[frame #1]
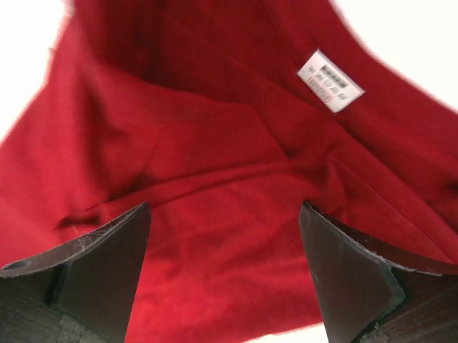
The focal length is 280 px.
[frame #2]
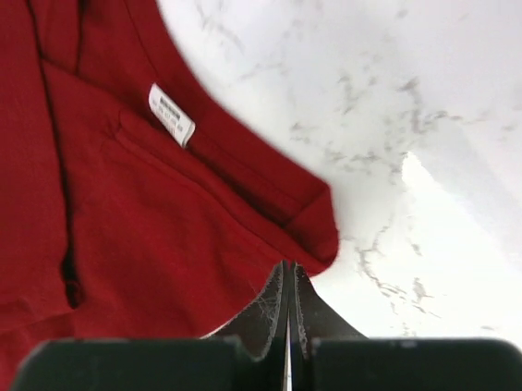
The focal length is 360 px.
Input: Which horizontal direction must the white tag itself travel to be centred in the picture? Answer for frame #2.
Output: right
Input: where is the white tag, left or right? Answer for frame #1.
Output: right
